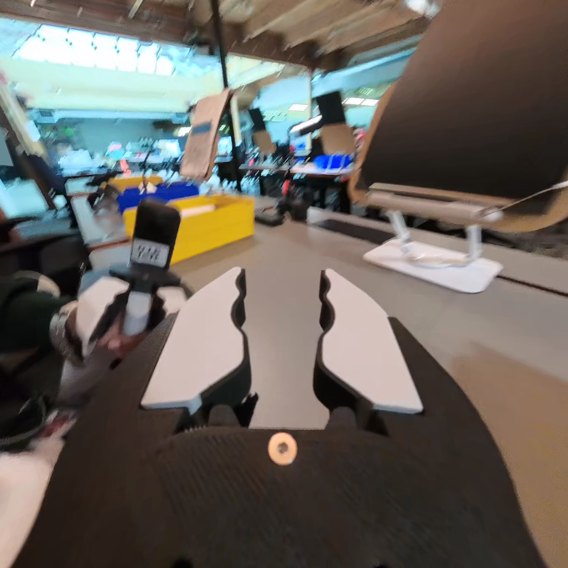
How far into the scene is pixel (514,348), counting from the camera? The range from the camera to pixel (514,348) is 29.9 centimetres.
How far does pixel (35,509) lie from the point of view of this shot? Measured from the camera, pixel (35,509) is 19.7 centimetres away.
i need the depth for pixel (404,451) The camera sees pixel (404,451) at a depth of 5.1 centimetres.
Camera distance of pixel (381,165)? The depth of pixel (381,165) is 45.0 centimetres.
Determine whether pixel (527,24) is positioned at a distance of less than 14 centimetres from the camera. No.
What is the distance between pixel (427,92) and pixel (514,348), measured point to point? The direct distance between pixel (427,92) and pixel (514,348) works out to 42.3 centimetres.
